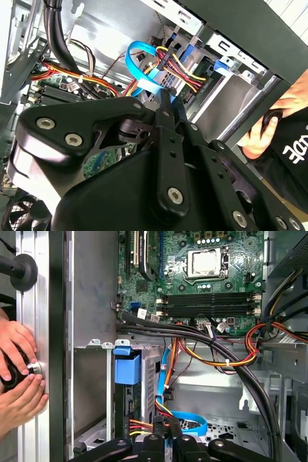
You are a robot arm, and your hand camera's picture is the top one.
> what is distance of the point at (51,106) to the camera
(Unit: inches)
Somewhere near 3.0 in.
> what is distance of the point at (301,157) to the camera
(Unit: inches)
Somewhere near 22.8 in.
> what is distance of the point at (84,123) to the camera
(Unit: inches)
Somewhere near 3.2 in.
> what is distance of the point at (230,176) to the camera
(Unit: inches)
Somewhere near 4.2 in.
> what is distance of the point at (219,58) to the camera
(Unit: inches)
Somewhere near 7.4 in.
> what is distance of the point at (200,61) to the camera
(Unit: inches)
Somewhere near 7.8 in.
